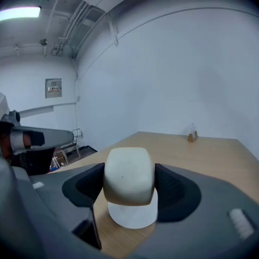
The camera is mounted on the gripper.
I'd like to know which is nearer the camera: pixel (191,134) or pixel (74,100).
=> pixel (191,134)
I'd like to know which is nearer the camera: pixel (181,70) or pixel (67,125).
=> pixel (181,70)
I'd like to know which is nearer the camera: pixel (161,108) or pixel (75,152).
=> pixel (161,108)
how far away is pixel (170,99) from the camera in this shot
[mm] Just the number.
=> 610
